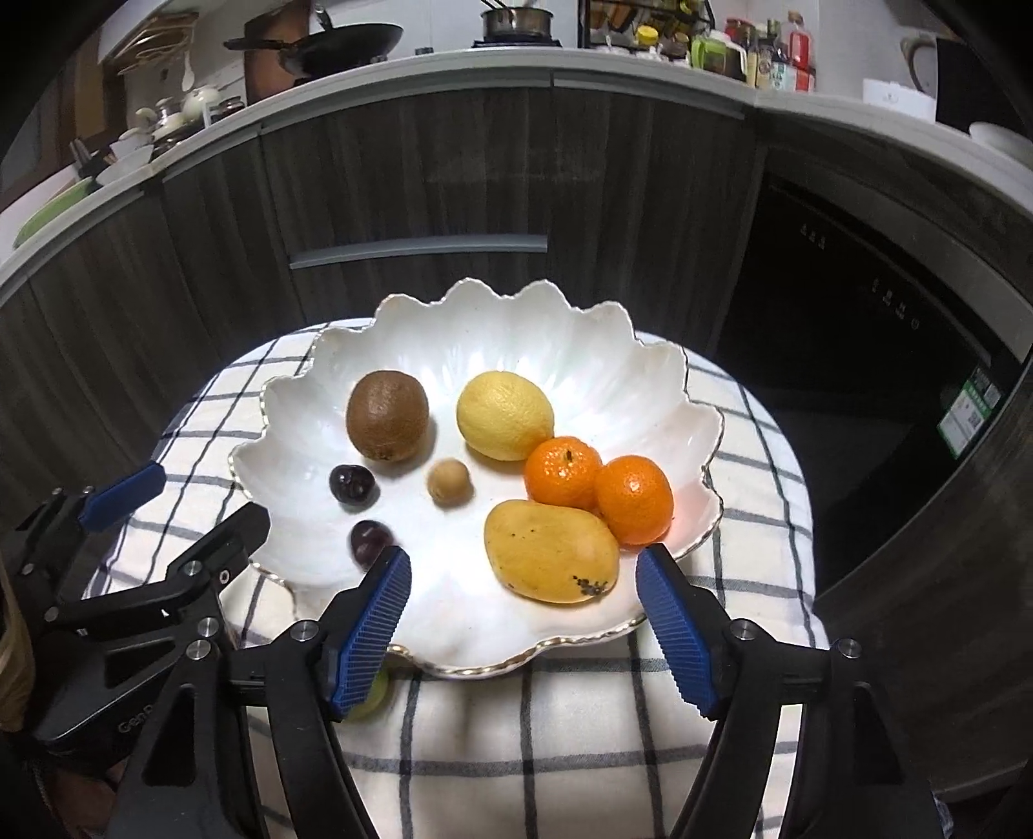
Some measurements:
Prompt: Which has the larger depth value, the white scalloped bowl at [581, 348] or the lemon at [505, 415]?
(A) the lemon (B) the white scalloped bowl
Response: (B)

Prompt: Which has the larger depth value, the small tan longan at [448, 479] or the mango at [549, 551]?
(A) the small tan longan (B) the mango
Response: (A)

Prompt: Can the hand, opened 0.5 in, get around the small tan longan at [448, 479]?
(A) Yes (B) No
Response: (B)

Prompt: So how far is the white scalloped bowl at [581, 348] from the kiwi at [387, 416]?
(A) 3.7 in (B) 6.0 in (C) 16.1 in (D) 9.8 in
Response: (B)

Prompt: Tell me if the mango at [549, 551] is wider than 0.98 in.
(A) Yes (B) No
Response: (A)

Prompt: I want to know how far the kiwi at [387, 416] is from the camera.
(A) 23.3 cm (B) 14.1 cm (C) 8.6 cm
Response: (A)

